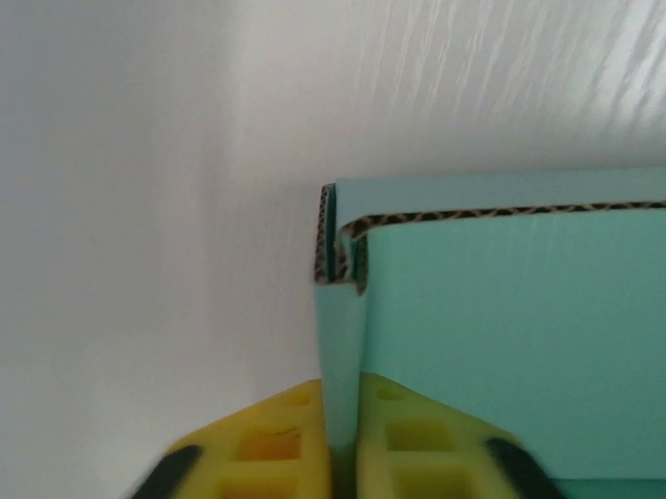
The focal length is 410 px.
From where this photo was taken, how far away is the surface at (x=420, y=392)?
12.1 centimetres
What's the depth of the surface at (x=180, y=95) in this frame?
10.0 centimetres
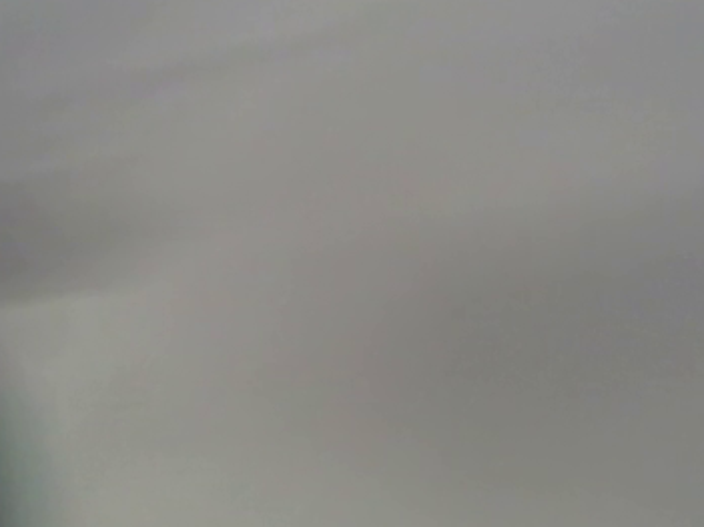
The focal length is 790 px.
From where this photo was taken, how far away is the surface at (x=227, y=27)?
43.9 centimetres
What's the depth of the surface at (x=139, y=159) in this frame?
40.6 centimetres
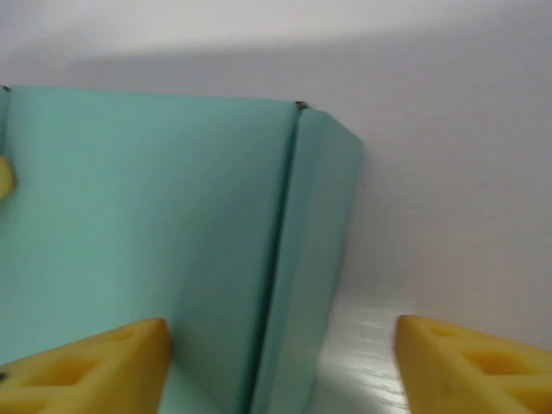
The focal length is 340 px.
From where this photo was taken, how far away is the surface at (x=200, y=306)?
9.1 centimetres
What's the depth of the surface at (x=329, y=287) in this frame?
10.8 centimetres
